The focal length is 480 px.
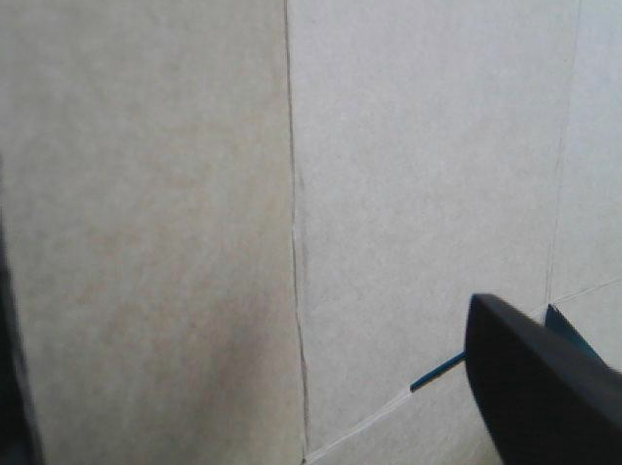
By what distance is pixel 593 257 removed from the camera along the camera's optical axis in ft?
1.089

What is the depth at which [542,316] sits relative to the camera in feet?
0.995

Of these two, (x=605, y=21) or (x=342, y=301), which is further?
(x=605, y=21)

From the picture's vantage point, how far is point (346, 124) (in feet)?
0.583

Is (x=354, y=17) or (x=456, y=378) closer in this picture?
(x=354, y=17)

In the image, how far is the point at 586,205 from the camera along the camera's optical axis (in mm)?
311

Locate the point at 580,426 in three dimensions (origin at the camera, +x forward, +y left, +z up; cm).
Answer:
(7.5, -4.0, -2.9)

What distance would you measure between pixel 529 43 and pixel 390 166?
0.109 meters

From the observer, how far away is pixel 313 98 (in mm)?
167

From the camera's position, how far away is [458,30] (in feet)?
0.672

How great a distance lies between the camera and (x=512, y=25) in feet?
0.745

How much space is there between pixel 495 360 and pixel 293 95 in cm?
10.3

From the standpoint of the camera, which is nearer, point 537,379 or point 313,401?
point 537,379

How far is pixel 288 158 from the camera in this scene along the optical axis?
0.161 m

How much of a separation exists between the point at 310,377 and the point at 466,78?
144mm

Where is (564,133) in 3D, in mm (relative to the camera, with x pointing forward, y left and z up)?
(277, -144, 56)

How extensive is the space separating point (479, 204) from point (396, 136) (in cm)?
6.9

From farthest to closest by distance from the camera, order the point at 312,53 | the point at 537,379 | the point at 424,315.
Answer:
the point at 424,315
the point at 312,53
the point at 537,379

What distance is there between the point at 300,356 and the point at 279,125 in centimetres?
8.7

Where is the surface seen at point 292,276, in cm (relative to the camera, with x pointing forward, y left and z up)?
(17.4, 0.7, -1.6)

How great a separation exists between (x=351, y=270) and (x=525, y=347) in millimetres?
105

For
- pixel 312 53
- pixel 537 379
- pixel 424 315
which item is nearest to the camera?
pixel 537 379

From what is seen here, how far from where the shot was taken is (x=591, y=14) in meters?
0.270
